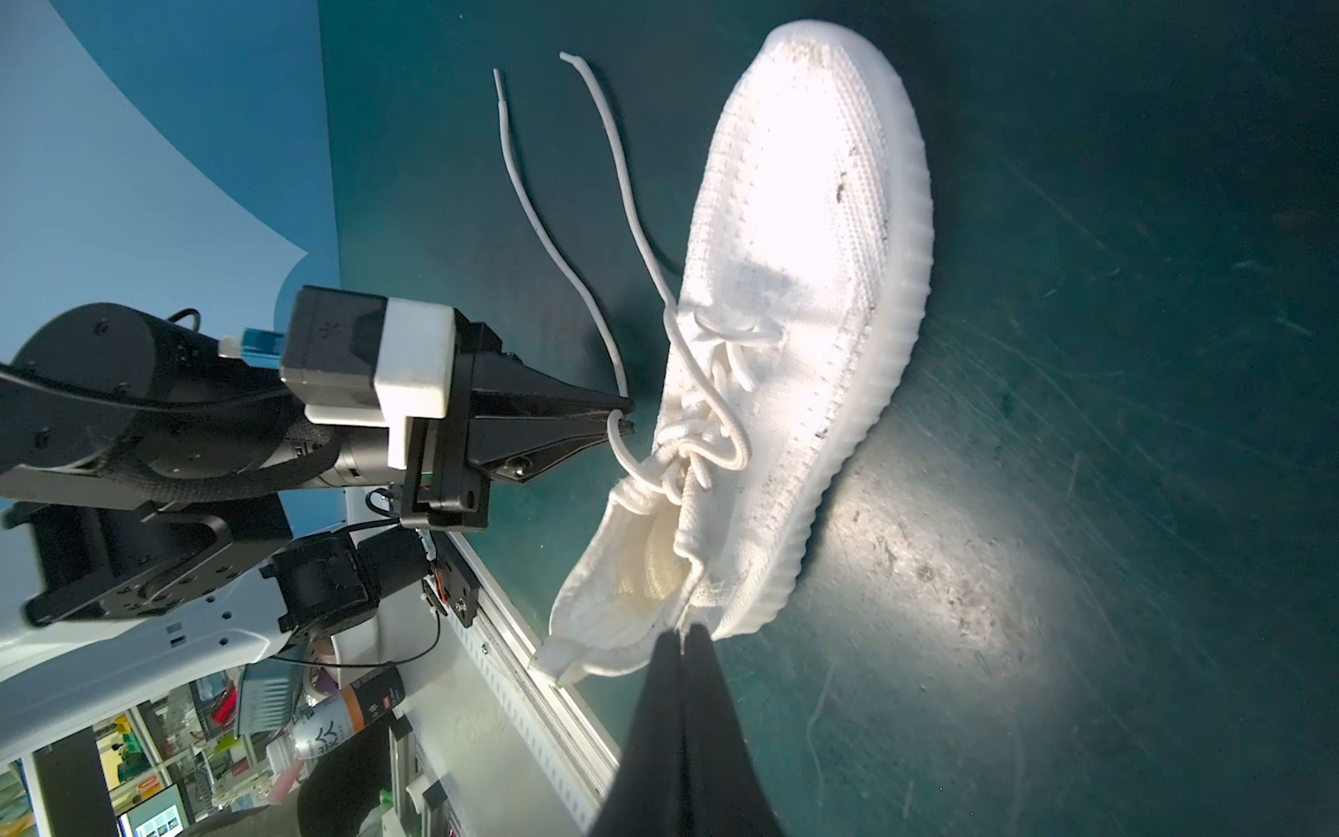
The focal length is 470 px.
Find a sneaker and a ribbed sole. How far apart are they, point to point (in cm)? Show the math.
Sneaker: pixel (792, 321), depth: about 16.3 cm
Ribbed sole: pixel (899, 312), depth: about 15.5 cm
Offset across the image: about 3.3 cm
Depth offset = 16.3 - 15.5 = 0.8 cm
Total distance = sqrt(offset across the image^2 + depth offset^2) = sqrt(3.3^2 + 0.8^2) = 3.4 cm
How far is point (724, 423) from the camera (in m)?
0.17
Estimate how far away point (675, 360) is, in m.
0.19
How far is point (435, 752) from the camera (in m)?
0.73
